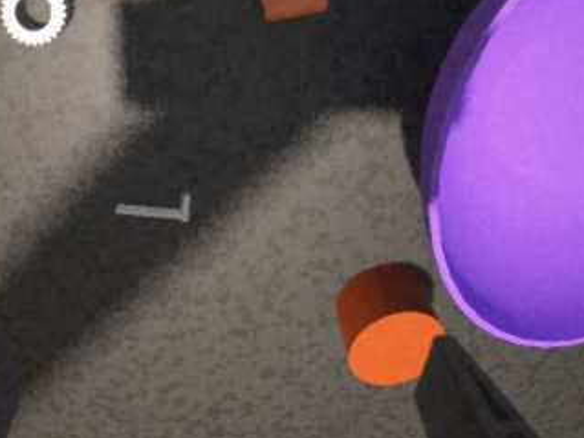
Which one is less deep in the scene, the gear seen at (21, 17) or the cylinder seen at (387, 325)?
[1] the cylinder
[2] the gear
2
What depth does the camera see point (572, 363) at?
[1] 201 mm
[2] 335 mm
2
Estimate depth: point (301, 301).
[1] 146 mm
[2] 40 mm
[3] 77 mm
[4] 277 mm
4
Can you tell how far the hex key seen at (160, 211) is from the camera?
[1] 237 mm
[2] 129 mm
1
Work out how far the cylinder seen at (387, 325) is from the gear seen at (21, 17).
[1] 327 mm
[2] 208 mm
2
